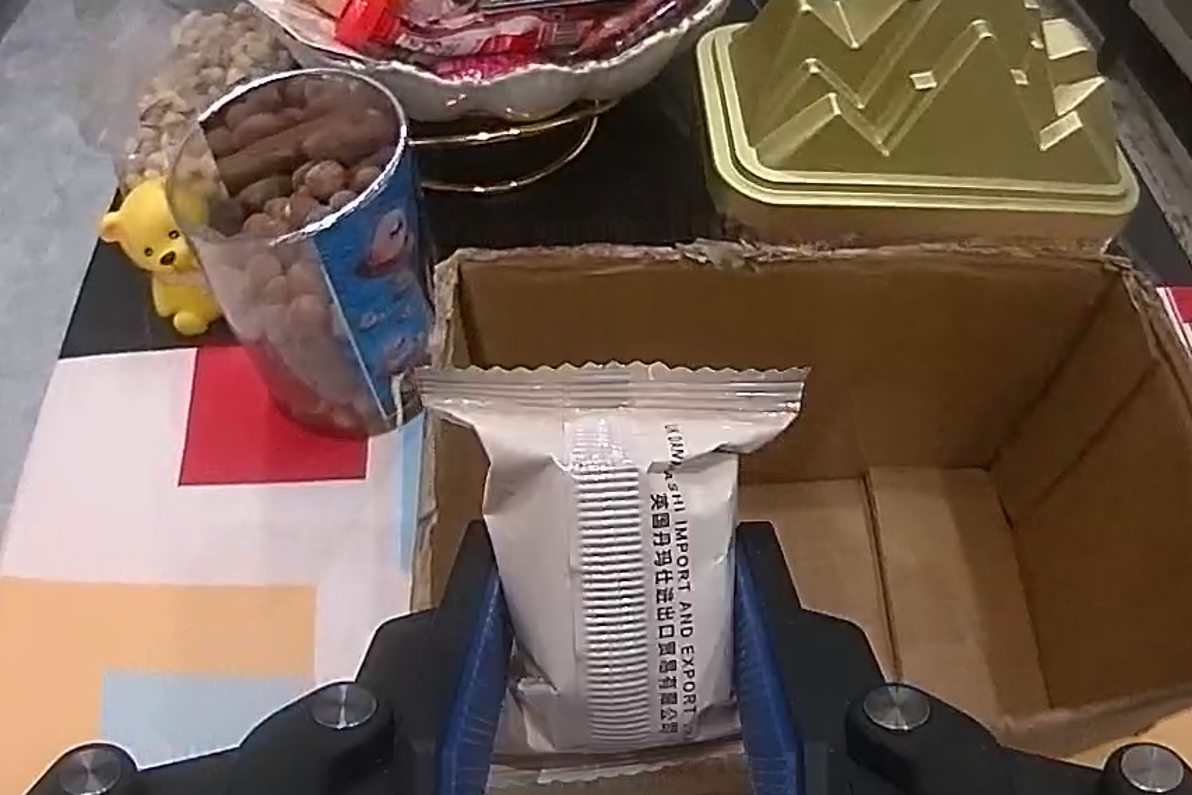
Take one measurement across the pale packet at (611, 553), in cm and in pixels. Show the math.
True span ≈ 5.0 cm
Endpoints: (611, 365), (611, 752)
Apparent span = 752 - 365 = 387 px
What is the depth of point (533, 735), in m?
0.10
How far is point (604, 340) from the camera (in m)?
0.28
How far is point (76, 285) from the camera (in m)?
0.96
